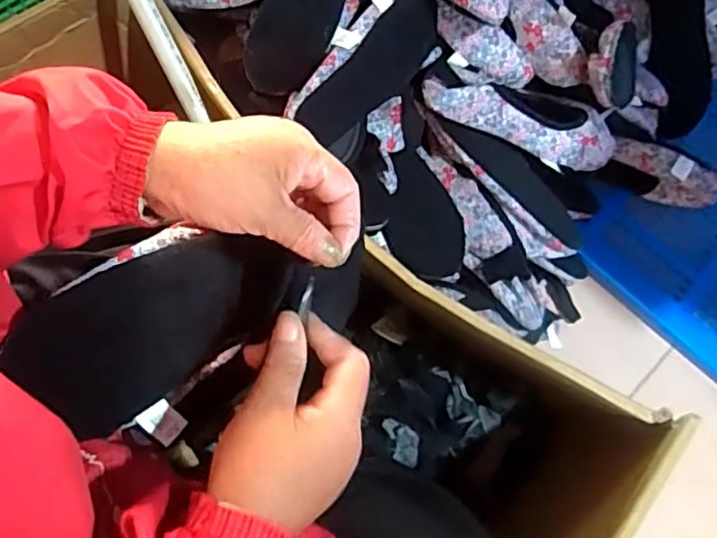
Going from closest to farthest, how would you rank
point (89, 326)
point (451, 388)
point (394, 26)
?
point (89, 326) → point (394, 26) → point (451, 388)

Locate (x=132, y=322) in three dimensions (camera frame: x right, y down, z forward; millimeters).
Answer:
(-143, 33, 389)

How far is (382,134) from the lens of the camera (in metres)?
0.74

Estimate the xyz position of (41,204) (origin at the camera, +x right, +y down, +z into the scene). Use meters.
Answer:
(-0.173, -0.035, 0.322)

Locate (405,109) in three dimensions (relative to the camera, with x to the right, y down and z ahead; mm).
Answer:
(50, -189, 741)

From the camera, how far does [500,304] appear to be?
782 millimetres

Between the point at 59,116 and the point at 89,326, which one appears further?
the point at 89,326

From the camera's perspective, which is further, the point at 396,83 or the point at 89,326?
the point at 396,83

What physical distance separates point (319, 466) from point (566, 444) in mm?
493

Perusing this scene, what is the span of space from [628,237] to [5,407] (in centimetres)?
90.0

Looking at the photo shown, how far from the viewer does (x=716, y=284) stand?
1024 millimetres

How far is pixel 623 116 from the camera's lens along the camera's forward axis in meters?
0.94

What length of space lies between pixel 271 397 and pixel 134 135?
155mm

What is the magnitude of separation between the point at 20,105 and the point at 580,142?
2.186 ft

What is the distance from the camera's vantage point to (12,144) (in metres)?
0.30

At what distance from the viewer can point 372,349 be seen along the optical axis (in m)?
0.81

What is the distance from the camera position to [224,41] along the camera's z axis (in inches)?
31.91

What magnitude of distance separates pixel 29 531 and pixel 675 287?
0.92 m

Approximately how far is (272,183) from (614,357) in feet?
2.52

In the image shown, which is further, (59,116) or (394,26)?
(394,26)

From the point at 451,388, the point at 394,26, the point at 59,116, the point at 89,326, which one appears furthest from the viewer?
the point at 451,388

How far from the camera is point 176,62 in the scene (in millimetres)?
641

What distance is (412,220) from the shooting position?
76.0cm
